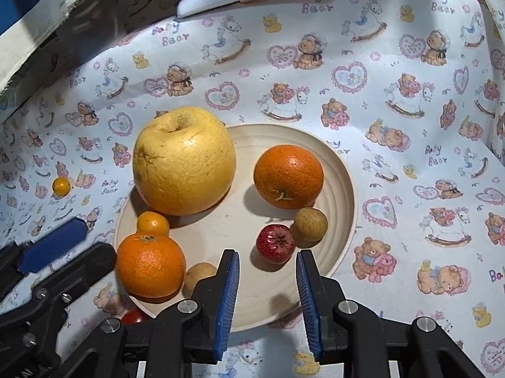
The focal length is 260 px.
To fit around the small brown round fruit seen at column 311, row 224, the fingers should spread 2.2 centimetres.
A grasp on the smooth round orange fruit seen at column 287, row 173 requires a jaw opening of about 4.8 centimetres.
